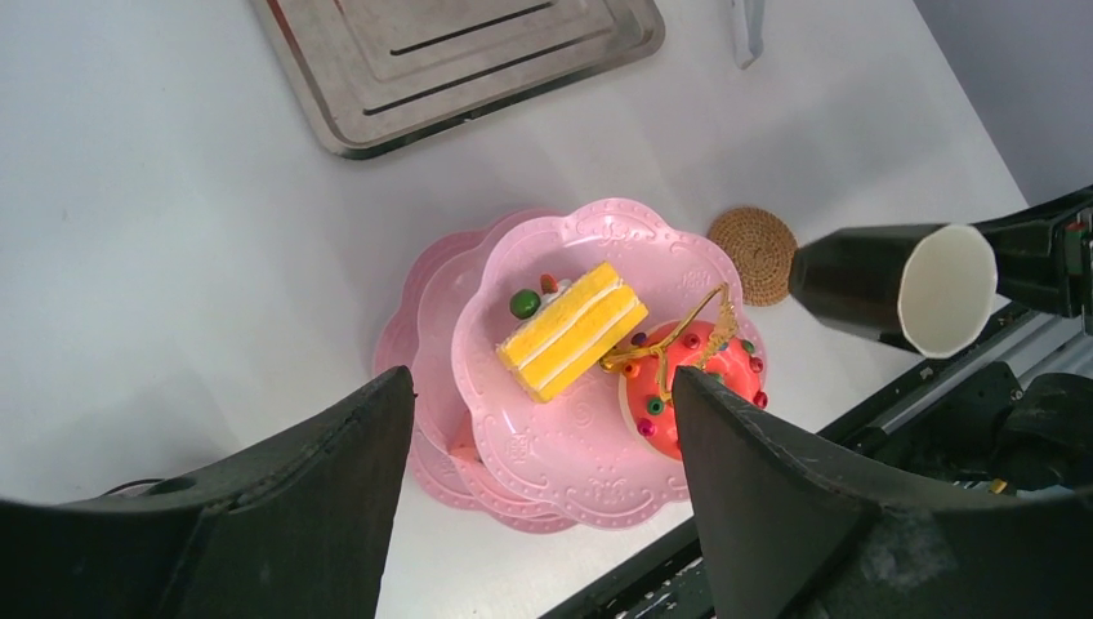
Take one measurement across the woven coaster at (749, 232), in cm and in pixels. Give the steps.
True size: about 9.8 cm
Opposite edges: (734, 208), (785, 297)
Size in pixels = sqrt((785 - 734)^2 + (297 - 208)^2) = 103 px
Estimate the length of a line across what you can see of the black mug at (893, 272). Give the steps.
True size: about 7.7 cm
Opposite edges: (893, 226), (893, 344)
Size in pixels = 344 - 226 = 118 px
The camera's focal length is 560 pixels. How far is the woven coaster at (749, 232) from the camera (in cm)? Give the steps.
Depth = focal length * true size / size in pixels = 560 * 9.8 / 103 = 53.3 cm
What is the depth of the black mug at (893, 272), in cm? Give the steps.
Depth = focal length * true size / size in pixels = 560 * 7.7 / 118 = 36.5 cm
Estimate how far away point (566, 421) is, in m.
0.268
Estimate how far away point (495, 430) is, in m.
0.254
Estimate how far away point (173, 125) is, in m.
0.443
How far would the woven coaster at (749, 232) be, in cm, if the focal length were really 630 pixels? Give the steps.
Depth = focal length * true size / size in pixels = 630 * 9.8 / 103 = 59.9 cm
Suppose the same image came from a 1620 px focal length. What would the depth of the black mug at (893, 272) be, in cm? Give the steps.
Depth = focal length * true size / size in pixels = 1620 * 7.7 / 118 = 105.7 cm
